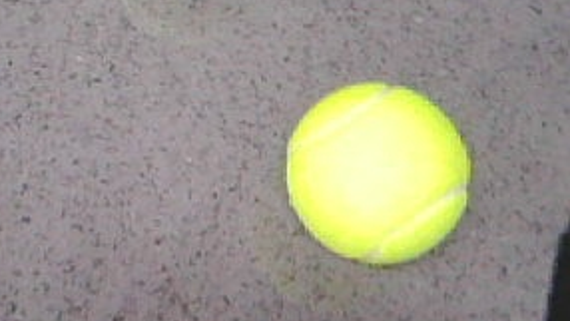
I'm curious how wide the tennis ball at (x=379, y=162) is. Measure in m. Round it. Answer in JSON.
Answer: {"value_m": 0.06}
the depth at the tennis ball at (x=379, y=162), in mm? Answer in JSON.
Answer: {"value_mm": 341}
